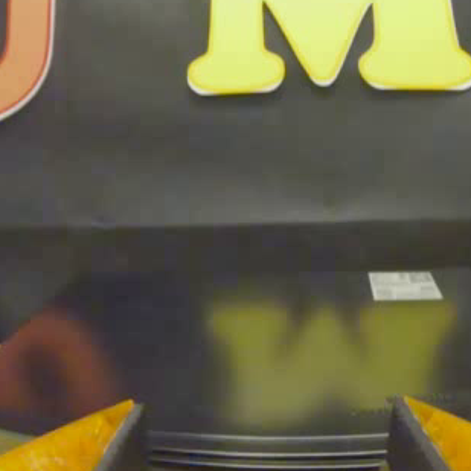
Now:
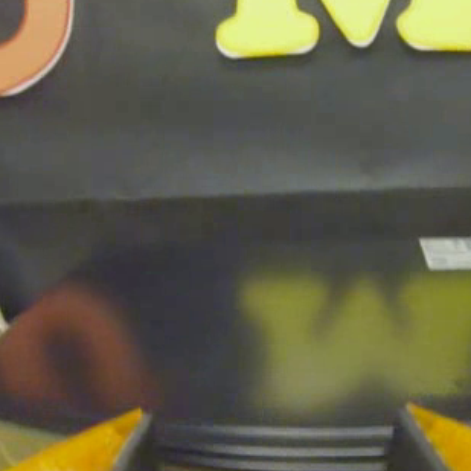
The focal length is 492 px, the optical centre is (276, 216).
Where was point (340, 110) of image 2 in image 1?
[303, 145]
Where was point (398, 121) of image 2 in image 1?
[357, 156]
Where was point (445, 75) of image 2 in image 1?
[404, 112]
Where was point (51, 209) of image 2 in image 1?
[27, 234]
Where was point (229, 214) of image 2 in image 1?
[196, 242]
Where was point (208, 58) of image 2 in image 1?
[179, 94]
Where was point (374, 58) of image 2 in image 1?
[336, 96]
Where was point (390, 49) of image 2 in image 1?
[352, 88]
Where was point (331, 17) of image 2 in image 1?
[296, 57]
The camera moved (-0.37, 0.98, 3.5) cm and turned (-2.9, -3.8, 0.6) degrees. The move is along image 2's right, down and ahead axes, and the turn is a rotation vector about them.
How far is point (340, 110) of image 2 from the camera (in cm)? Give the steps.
Same point in image 1: (303, 145)
Lens distortion: too large to triangulate
Depth by eye ≈ 53.7 cm
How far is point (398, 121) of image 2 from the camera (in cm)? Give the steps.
Same point in image 1: (357, 156)
Lens distortion: too large to triangulate
Depth by eye ≈ 53.2 cm
